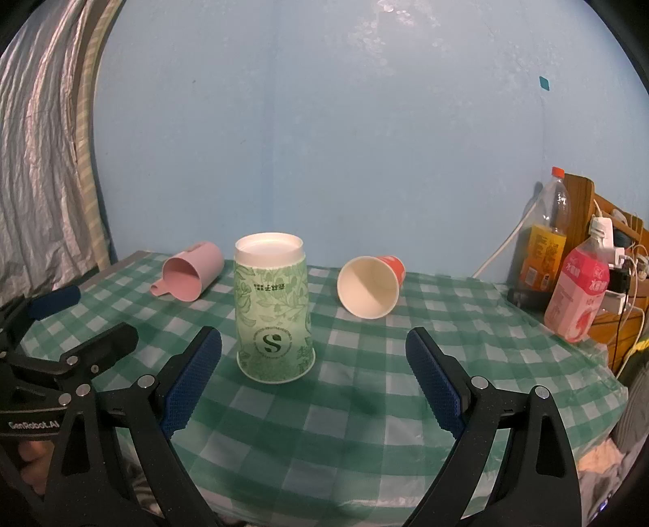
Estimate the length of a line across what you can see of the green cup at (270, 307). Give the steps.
Physical size ≈ 6.3 cm
Edges: (235, 309), (308, 306)
Size in the image = sqrt((308 - 235)^2 + (309 - 306)^2) = 73 px
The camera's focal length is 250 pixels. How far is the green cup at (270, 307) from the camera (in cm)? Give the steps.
Depth = focal length * physical size / size in the image = 250 * 6.3 / 73 = 21.6 cm
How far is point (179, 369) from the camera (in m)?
0.073
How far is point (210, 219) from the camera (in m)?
0.474
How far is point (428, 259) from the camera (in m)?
0.445
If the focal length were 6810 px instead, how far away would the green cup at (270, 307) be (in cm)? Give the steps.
Depth = focal length * physical size / size in the image = 6810 * 6.3 / 73 = 587.7 cm
